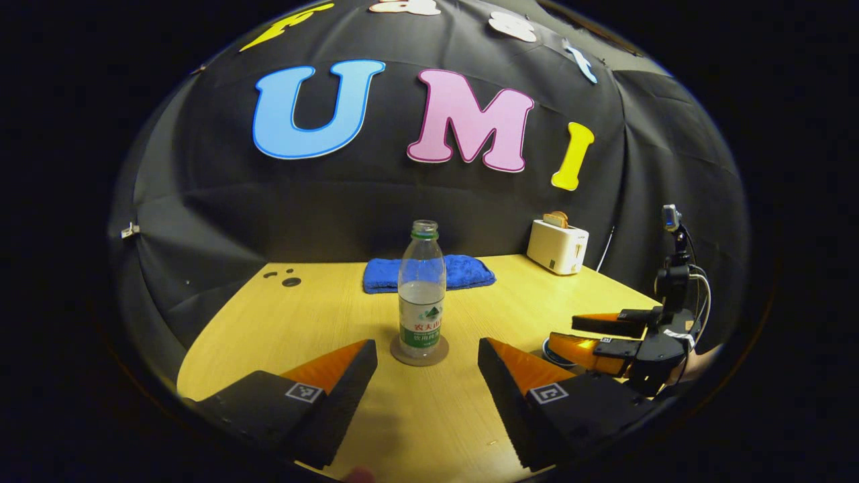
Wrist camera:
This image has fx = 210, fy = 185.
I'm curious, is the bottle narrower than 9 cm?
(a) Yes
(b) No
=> a
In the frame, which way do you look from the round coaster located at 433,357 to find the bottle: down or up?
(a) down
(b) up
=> b
